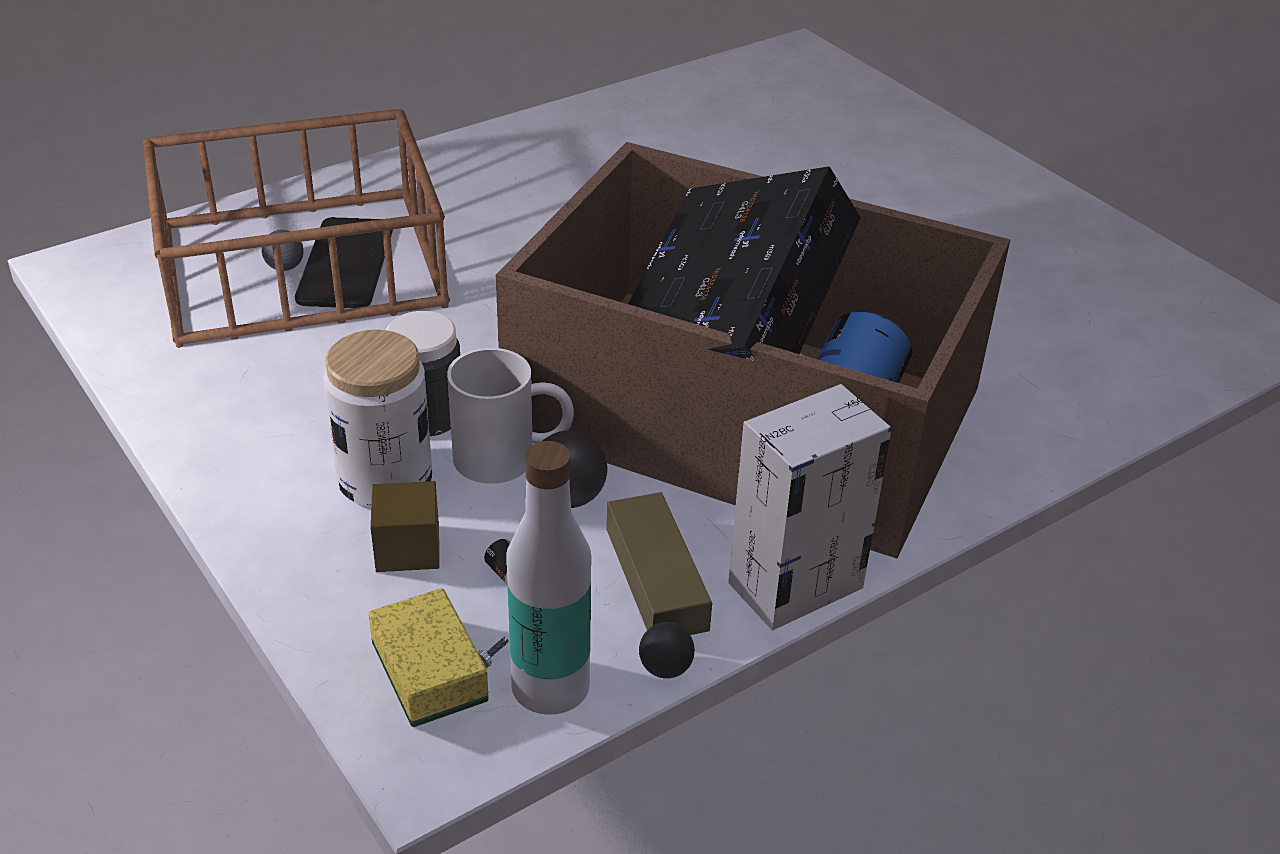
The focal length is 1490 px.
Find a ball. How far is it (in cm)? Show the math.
Pixel: (666, 650)
Edge pixels: (654, 675), (679, 625)
Span in the image = sqrt((679 - 654)**2 + (675 - 625)**2) = 56 px
Real span ~ 4.2 cm
Depth = focal length * real span / span in the image = 1490 * 4.2 / 56 = 111.8 cm
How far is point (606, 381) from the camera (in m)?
1.28
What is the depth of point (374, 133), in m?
3.24
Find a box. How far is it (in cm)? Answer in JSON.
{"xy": [752, 258], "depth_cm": 126.2}
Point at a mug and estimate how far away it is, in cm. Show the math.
Pixel: (496, 420)
Edge pixels: (507, 350), (516, 477)
Span in the image = sqrt((516 - 507)**2 + (477 - 350)**2) = 127 px
Real span ~ 11.2 cm
Depth = focal length * real span / span in the image = 1490 * 11.2 / 127 = 131.4 cm
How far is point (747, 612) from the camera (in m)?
1.21
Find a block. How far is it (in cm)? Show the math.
Pixel: (405, 526)
Edge pixels: (402, 483), (407, 570)
Span in the image = sqrt((407 - 402)**2 + (570 - 483)**2) = 87 px
Real span ~ 7.1 cm
Depth = focal length * real span / span in the image = 1490 * 7.1 / 87 = 121.6 cm
